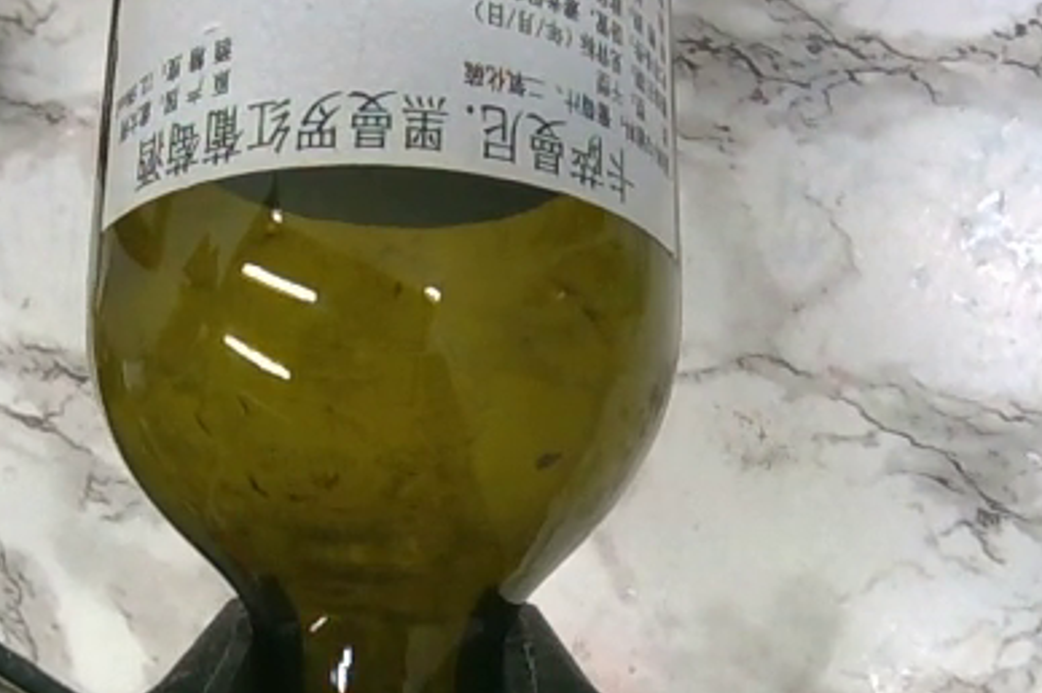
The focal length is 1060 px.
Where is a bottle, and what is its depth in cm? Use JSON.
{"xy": [385, 280], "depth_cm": 10.4}
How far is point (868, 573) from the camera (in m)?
0.27
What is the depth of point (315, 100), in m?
0.10
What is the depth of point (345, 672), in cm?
11.6
